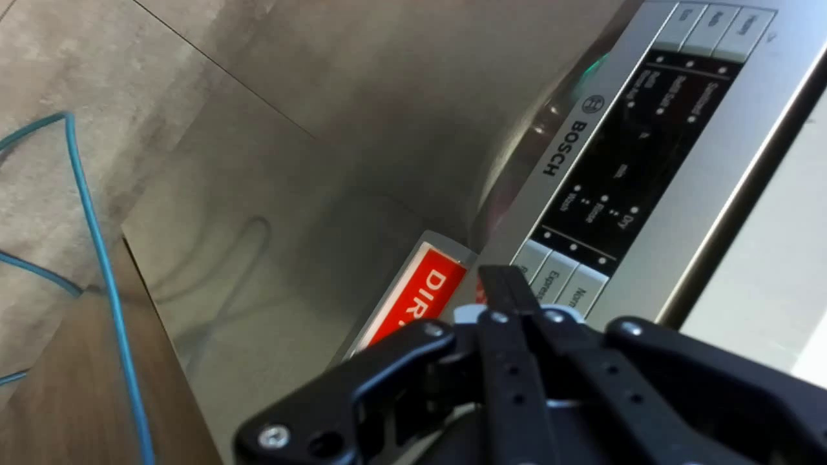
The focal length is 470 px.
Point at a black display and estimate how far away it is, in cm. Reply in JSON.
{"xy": [627, 165], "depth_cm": 23.6}
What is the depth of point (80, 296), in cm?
72.1
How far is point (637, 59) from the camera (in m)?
0.26
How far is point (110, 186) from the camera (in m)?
0.76
